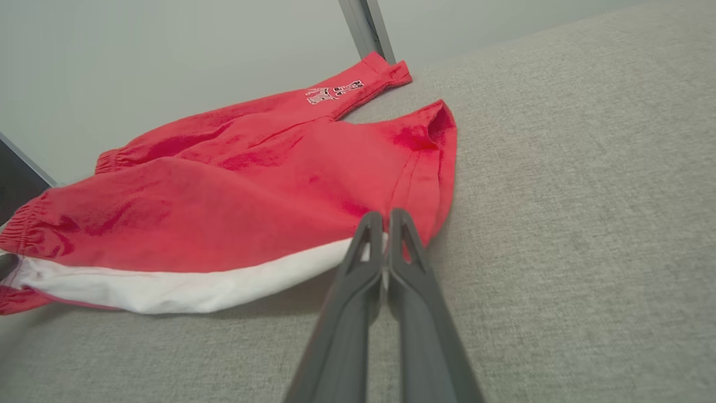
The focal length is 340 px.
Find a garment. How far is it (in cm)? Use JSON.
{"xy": [212, 215], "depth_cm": 18.8}
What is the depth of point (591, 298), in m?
0.117
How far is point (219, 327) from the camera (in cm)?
16.1
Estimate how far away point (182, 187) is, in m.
0.204
